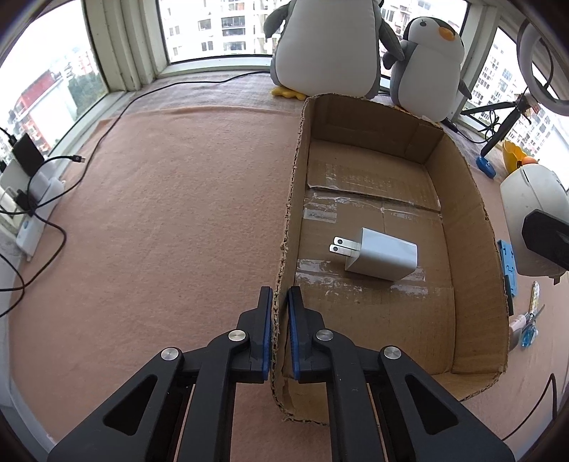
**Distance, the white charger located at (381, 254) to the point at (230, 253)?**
Best guess: 11.2 cm.

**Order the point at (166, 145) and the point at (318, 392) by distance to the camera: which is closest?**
Should be the point at (318, 392).

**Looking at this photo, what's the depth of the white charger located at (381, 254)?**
Estimated at 13.3 cm.

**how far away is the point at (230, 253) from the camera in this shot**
Roughly 17.2 cm.

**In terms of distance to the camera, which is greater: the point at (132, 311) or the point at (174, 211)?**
I think the point at (174, 211).

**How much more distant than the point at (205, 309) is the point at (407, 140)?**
About 5.6 cm further away.

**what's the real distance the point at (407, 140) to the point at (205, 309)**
27.0 cm

